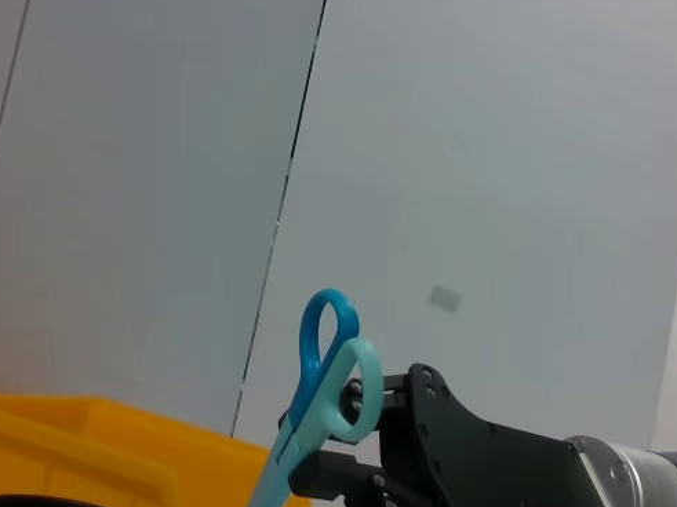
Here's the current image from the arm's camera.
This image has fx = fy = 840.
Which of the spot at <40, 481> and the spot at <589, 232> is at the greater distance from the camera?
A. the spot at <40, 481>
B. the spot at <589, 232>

B. the spot at <589, 232>

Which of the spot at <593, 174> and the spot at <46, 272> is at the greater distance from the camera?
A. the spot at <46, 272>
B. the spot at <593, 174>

B. the spot at <593, 174>

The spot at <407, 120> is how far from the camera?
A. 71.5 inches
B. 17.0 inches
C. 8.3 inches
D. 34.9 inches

D. 34.9 inches

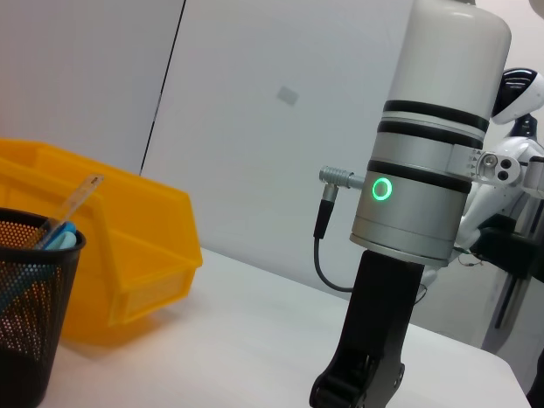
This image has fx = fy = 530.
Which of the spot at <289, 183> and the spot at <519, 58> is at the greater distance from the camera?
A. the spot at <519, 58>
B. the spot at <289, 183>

A. the spot at <519, 58>

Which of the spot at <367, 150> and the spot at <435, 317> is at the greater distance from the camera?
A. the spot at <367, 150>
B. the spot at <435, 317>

B. the spot at <435, 317>

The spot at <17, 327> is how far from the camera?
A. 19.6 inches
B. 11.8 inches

B. 11.8 inches

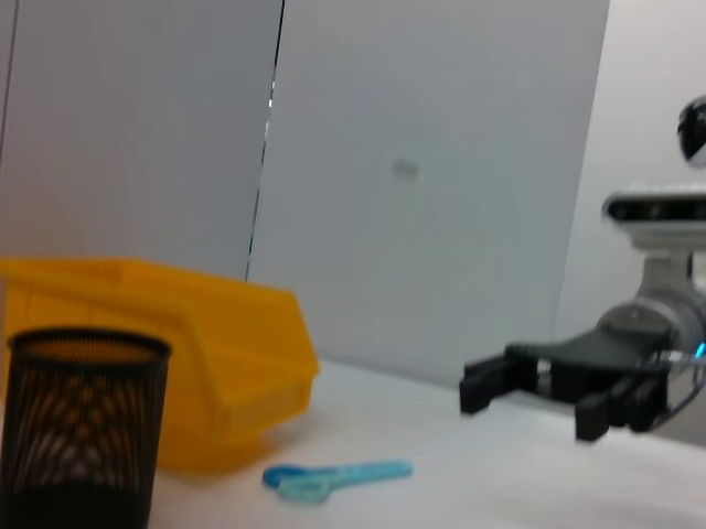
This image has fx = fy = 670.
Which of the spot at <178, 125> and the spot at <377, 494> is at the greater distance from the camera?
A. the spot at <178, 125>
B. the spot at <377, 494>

A. the spot at <178, 125>

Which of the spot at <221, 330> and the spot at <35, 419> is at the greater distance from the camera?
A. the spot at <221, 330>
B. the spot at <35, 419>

A. the spot at <221, 330>

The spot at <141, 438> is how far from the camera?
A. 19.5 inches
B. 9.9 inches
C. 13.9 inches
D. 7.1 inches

C. 13.9 inches

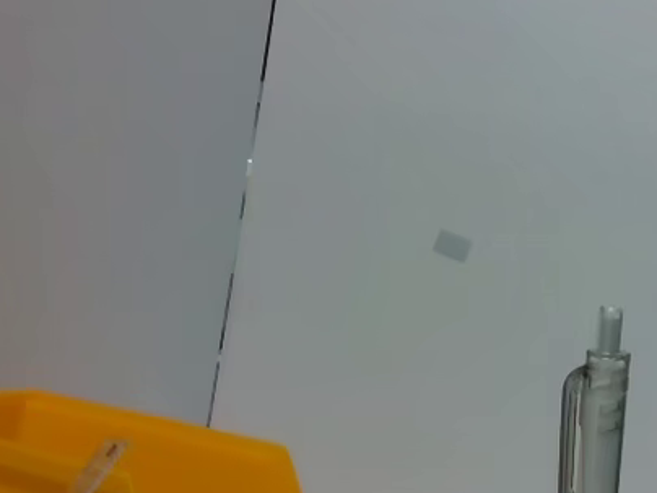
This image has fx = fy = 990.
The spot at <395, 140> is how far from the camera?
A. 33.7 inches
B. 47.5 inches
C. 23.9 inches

A. 33.7 inches

